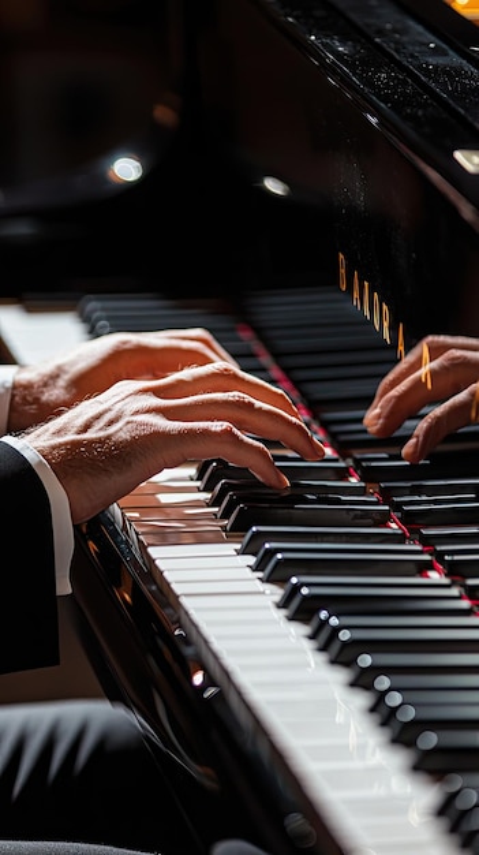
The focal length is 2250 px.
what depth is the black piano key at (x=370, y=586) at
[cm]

It's roughly 105.4 cm from the lens.

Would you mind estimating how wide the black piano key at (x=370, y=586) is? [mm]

I'd estimate 10 mm.

